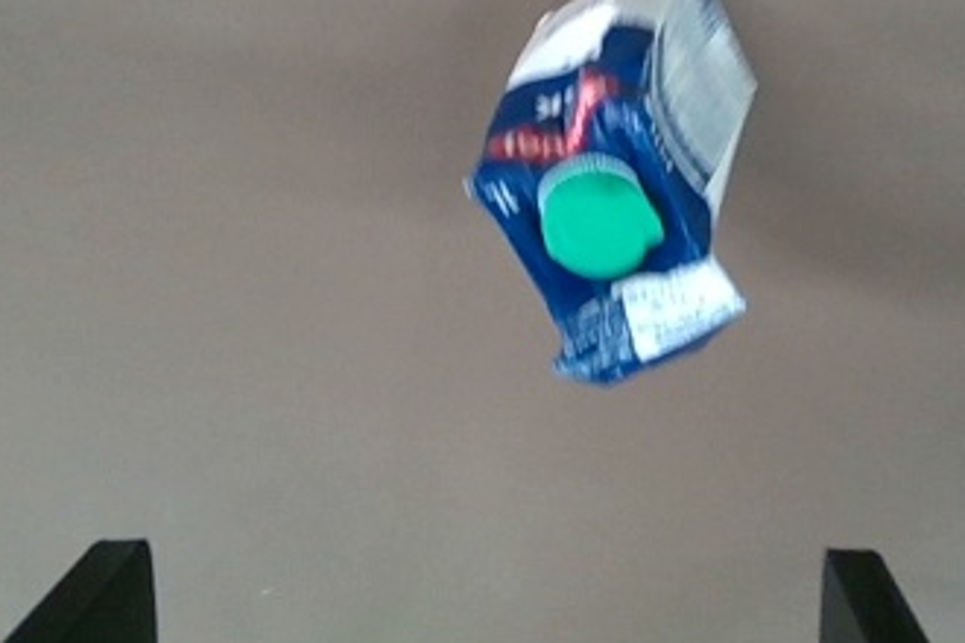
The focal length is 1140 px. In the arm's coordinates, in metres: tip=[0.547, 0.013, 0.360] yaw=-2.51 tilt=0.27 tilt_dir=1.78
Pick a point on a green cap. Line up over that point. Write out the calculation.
Green cap: pixel (603, 226)
Where the gripper would land: (597, 168)
Offset right in the picture ≈ 0.002 m
Offset up in the picture ≈ -0.018 m
Picture right, in the arm's axes = (cos(yaw), sin(yaw)) = (cos(-2.51), sin(-2.51)) = (-0.807, -0.590)
Picture up, in the arm's axes = (-sin(yaw), cos(yaw)) = (0.590, -0.807)
Move = offset right * picture right + offset up * picture up = 0.002 * (-0.807, -0.590) + (-0.018) * (0.590, -0.807) = (-0.012, 0.013) m
New position = tip + move = (0.547, 0.013) + (-0.012, 0.013) = (0.535, 0.026) m
Length of the move = sqrt((-0.012)^2 + 0.013^2) = 0.018 m
Lined up already (within 0.02 m)? 0.018 < 0.02, so yes
